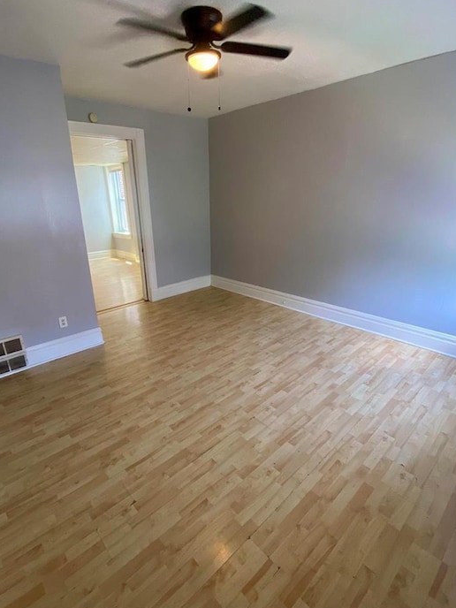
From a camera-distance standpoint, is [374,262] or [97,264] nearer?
[374,262]

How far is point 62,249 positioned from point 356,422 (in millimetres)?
2809

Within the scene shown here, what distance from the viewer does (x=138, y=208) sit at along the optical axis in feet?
13.6

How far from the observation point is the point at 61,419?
6.98 ft

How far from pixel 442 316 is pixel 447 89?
6.15 ft

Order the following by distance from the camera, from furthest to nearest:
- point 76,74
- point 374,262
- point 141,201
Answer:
1. point 141,201
2. point 374,262
3. point 76,74

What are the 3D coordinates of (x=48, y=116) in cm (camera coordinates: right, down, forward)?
(-151, -157, 251)

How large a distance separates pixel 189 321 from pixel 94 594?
2.75 meters

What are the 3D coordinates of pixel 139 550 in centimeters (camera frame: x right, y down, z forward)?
(-39, 108, 134)

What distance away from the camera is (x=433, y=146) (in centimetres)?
274

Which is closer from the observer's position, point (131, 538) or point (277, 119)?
point (131, 538)

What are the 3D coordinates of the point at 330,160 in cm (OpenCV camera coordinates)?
(108, -153, 338)

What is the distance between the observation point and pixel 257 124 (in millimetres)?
3905

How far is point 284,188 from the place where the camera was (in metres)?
3.87

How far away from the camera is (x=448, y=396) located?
2397 mm

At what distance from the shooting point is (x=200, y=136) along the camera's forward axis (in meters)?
4.48

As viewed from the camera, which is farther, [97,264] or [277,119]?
[97,264]

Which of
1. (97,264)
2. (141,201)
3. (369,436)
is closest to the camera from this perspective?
(369,436)

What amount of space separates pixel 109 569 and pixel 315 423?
4.56ft

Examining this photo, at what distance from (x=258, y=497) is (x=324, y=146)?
11.0ft

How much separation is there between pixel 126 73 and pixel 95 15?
3.06 feet

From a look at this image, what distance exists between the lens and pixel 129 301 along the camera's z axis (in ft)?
14.8

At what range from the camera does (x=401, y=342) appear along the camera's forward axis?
127 inches
